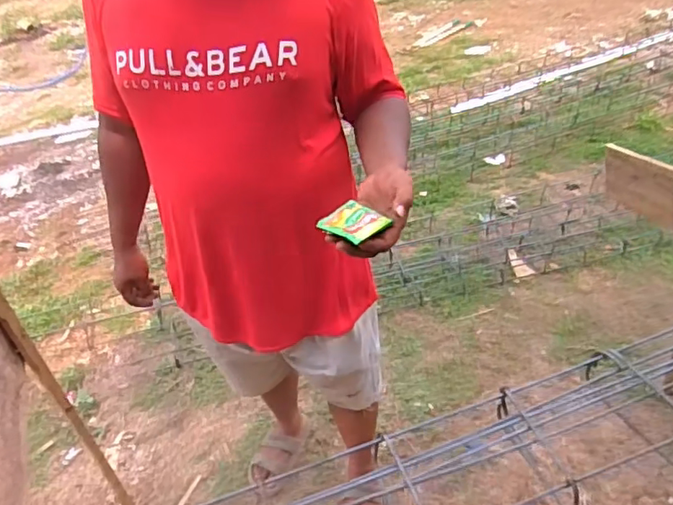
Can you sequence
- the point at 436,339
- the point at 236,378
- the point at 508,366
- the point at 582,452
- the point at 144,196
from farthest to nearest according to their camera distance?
the point at 436,339, the point at 508,366, the point at 582,452, the point at 236,378, the point at 144,196

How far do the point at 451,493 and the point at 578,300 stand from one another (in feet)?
3.160

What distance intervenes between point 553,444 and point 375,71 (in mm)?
1301

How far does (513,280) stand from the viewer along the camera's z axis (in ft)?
7.427

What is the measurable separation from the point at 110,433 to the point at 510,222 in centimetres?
183.1

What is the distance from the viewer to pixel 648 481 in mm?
1531

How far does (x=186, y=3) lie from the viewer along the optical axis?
834 millimetres

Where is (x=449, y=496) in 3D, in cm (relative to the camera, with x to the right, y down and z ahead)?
(32.5, 70.3, 160.3)

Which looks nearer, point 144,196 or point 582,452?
point 144,196

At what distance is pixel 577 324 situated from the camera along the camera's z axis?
2050 millimetres

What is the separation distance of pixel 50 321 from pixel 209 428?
3.241ft

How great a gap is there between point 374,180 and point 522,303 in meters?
1.494

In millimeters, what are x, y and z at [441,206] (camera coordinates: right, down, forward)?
(505, -222, 2728)

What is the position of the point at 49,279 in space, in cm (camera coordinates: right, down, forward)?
(-131.4, 12.3, 260.4)

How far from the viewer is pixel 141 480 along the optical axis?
173.2cm

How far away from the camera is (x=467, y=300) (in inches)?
87.43

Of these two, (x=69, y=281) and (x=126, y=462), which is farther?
(x=69, y=281)

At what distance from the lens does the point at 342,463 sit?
1.666 m

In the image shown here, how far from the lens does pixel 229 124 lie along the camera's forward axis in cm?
88.4

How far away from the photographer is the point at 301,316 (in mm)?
1098

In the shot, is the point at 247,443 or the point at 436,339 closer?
the point at 247,443

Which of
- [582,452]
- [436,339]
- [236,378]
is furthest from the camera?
[436,339]

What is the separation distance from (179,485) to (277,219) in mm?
1123
